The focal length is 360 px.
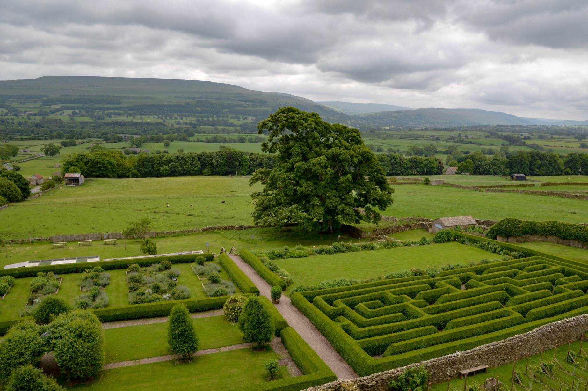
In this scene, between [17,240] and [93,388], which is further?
[17,240]

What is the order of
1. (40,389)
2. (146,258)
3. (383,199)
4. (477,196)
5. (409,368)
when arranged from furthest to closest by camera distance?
(477,196), (383,199), (146,258), (409,368), (40,389)

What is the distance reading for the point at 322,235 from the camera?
4669cm

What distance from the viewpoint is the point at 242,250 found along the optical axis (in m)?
37.8

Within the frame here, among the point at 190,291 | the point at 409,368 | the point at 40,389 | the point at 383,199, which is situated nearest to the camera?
the point at 40,389

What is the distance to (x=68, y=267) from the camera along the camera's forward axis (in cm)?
3209

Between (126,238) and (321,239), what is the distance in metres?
23.7

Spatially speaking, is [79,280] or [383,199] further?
[383,199]

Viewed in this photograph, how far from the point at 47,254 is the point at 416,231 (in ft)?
145

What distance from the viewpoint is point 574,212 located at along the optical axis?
182ft

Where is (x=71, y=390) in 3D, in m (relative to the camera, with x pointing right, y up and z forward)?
(-10.65, -9.36, 17.50)

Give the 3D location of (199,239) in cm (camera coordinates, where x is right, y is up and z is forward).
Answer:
(-1188, -558, 4612)

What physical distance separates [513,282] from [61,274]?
3844 cm

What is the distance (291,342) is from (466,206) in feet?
168

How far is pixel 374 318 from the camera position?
76.4ft

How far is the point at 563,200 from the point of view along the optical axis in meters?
65.4

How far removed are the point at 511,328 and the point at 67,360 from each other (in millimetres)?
25139

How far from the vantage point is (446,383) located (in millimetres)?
19453

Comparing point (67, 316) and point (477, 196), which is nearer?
point (67, 316)

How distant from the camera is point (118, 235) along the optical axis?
1746 inches

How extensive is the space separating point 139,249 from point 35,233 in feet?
53.5

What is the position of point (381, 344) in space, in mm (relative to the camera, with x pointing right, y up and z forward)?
(5043, -8587, 21078)

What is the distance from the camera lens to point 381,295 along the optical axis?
88.4ft
